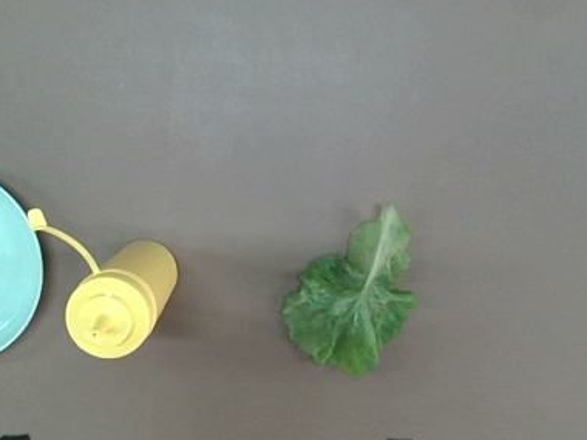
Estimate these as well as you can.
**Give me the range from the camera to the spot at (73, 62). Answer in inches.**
roughly 21.9 in

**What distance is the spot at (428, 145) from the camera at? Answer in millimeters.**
roughly 589 mm

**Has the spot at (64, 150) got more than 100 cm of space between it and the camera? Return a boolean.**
false

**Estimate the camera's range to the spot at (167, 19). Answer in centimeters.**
roughly 55.6 cm

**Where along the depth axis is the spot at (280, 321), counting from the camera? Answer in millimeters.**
roughly 600 mm

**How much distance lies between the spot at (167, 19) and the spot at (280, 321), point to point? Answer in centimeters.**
roughly 31.1 cm

